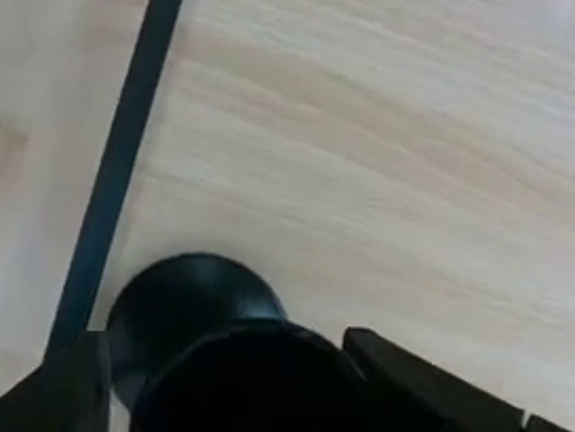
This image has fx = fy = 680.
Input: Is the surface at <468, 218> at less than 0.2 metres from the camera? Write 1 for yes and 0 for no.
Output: 0
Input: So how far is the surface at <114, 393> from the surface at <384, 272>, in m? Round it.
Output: approx. 0.11 metres
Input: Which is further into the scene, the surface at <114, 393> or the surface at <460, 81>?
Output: the surface at <460, 81>
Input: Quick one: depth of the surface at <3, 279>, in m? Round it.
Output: approx. 0.37 metres
